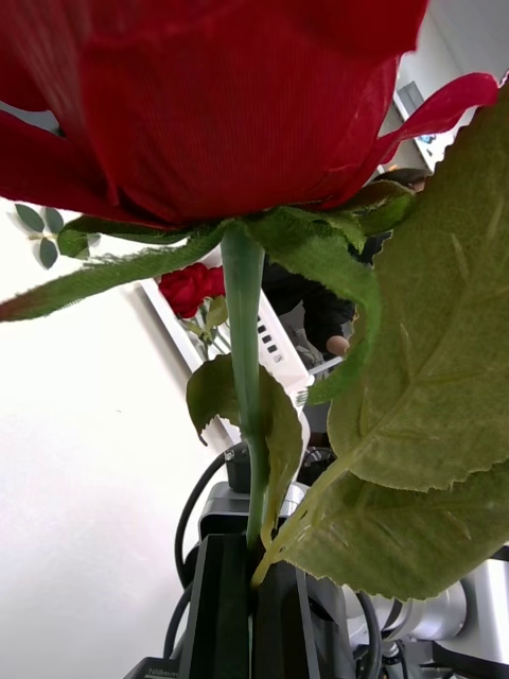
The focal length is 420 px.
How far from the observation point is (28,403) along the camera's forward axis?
1.434ft

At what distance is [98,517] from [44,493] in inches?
2.70

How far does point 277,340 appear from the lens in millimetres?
916

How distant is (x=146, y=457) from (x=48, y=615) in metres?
0.21

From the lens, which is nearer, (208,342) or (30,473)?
(30,473)

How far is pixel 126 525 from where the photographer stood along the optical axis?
1.555ft

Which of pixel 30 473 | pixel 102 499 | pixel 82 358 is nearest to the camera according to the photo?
pixel 30 473

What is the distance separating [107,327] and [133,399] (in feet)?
0.37

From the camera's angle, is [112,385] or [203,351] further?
[203,351]

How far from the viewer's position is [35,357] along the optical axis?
47.1 centimetres

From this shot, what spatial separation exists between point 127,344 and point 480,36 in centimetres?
372.5

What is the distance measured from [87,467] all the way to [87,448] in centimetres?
2.2

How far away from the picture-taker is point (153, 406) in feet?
1.99

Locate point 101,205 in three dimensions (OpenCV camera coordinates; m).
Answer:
(-0.025, -0.022, 0.069)

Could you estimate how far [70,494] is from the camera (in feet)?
1.41

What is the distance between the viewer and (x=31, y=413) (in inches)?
17.11

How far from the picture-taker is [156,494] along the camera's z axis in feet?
1.75

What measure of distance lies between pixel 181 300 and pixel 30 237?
0.24 metres

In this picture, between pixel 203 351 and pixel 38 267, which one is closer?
pixel 38 267

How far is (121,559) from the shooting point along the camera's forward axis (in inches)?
17.63

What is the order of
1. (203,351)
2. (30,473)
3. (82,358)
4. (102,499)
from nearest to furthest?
1. (30,473)
2. (102,499)
3. (82,358)
4. (203,351)

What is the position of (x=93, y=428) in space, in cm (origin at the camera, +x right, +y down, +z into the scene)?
(-18.9, 10.6, 49.6)

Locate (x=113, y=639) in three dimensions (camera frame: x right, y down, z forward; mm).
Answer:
(-135, 293, 402)
